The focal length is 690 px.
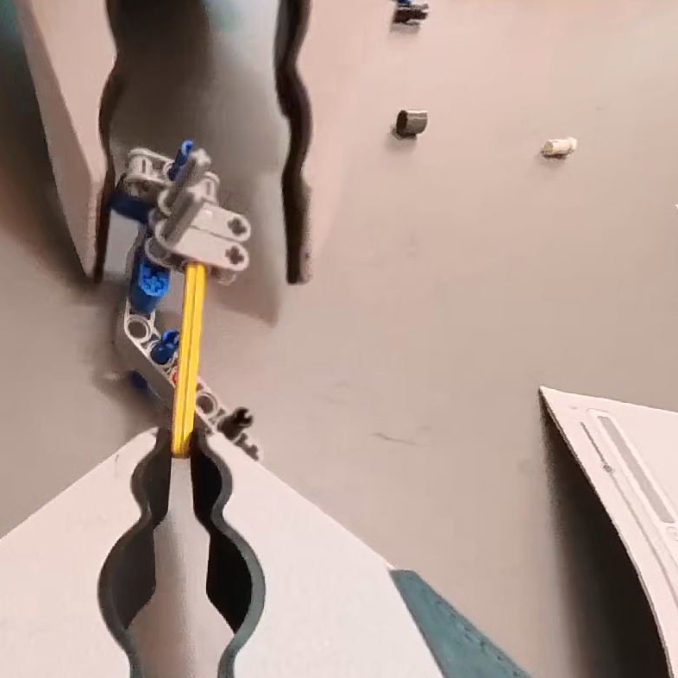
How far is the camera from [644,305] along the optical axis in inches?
10.70

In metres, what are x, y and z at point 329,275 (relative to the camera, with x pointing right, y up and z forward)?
(-0.006, 0.016, 0.224)

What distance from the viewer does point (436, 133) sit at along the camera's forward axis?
0.282 meters

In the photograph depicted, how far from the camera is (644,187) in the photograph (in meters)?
0.310

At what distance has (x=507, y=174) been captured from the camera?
28.4 centimetres

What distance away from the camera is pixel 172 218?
15.7cm

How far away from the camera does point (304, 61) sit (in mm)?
184

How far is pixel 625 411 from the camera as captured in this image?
237 millimetres

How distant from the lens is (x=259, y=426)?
18.3 cm

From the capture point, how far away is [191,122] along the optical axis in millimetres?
238
